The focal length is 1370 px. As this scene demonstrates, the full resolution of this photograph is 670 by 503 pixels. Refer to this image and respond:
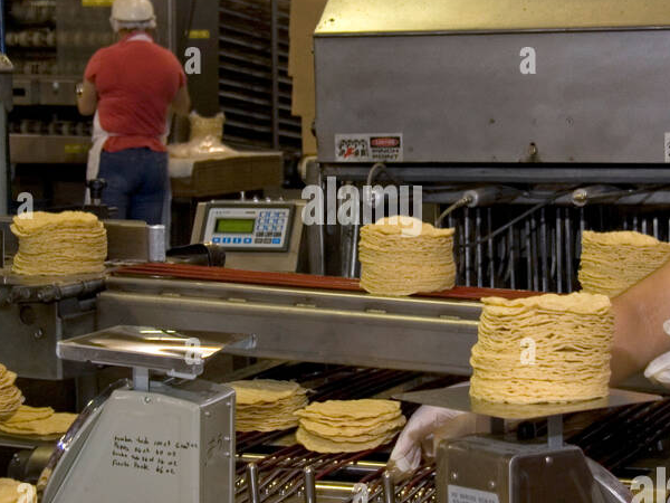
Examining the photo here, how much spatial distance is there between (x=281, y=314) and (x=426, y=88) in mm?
1087

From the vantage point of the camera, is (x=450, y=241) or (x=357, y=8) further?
(x=357, y=8)

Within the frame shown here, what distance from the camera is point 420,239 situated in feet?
9.03

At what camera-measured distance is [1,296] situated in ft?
9.71

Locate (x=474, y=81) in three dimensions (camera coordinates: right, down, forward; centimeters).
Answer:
(36, -44, 353)

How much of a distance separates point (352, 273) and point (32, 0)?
504 cm

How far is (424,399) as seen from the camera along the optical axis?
157 cm

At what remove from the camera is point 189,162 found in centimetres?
727

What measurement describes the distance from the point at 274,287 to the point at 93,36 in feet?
17.7

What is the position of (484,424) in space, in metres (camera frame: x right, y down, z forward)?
(0.23, 0.26, 2.06)

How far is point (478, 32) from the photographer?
3487mm

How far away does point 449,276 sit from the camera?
9.24ft

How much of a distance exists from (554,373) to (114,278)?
1571mm

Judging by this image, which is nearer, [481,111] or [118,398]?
[118,398]

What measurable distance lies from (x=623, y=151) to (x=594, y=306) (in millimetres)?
1823

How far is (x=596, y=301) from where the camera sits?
5.52 ft

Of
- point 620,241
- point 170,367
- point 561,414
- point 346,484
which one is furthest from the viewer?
point 620,241

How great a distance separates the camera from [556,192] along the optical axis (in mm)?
3504

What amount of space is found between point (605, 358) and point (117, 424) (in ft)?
2.20

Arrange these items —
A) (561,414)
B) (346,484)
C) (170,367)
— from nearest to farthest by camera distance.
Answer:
1. (561,414)
2. (170,367)
3. (346,484)

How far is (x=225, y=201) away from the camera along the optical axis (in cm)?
469

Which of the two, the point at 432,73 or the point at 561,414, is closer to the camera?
the point at 561,414

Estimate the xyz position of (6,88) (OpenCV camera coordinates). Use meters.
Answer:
(-1.05, -0.52, 4.39)
